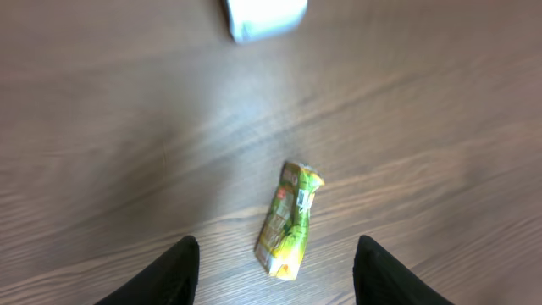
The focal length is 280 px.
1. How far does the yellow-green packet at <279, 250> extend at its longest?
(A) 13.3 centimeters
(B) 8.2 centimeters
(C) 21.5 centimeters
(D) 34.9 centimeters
A
